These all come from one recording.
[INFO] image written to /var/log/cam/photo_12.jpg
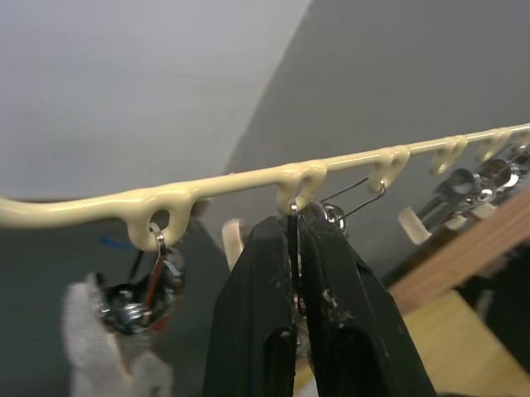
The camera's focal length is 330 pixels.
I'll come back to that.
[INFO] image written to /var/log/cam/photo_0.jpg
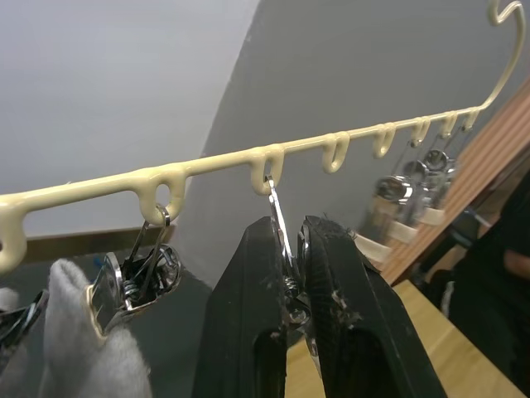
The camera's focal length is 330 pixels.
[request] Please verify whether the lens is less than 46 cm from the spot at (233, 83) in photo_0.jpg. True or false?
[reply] False.
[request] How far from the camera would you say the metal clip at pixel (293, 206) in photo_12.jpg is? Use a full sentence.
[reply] The z-distance from the camera to the metal clip at pixel (293, 206) in photo_12.jpg is 9.8 cm.
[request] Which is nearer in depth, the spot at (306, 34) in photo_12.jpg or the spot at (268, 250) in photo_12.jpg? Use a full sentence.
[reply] From the camera's viewpoint, the closer of the spot at (306, 34) in photo_12.jpg and the spot at (268, 250) in photo_12.jpg is the spot at (268, 250) in photo_12.jpg.
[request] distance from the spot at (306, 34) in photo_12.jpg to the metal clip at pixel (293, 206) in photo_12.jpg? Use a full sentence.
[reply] Measured point to point, the spot at (306, 34) in photo_12.jpg and the metal clip at pixel (293, 206) in photo_12.jpg are 87.4 cm apart.
